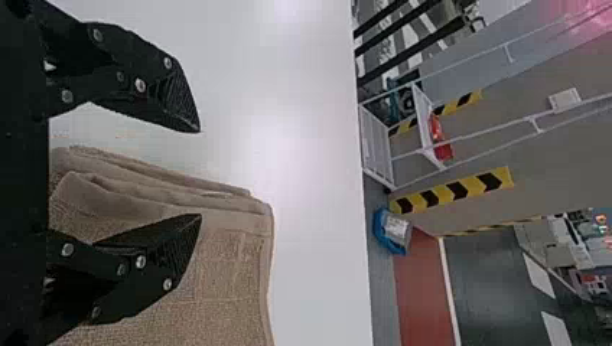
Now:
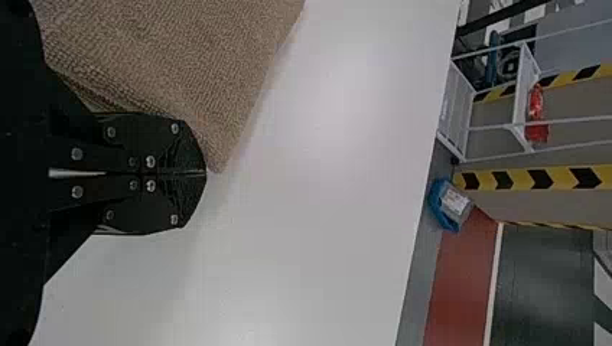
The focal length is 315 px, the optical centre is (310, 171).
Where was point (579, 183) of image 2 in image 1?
[487, 187]
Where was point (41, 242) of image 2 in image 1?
on the gripper
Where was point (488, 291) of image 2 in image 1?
[448, 306]
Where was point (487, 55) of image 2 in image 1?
[388, 97]
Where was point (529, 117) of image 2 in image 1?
[434, 140]
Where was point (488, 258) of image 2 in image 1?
[439, 274]
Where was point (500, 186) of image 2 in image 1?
[430, 204]
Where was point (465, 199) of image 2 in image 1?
[404, 222]
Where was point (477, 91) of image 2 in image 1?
[389, 127]
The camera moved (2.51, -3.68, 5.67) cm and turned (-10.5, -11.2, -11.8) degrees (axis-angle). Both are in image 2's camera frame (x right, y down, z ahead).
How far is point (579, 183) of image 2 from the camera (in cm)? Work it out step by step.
Same point in image 1: (487, 187)
Lens distortion: small
Corrected for the turn = (487, 187) rotated by (10.5, 11.2, 11.8) degrees = (576, 175)
Parallax in y = 175 - 183 = -8 px, too small to triangulate
Estimated depth ~ 161.0 cm
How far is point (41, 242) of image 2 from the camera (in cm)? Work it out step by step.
Same point in image 1: it moves with the camera, so can't triangulate
Estimated depth ~ 10.4 cm
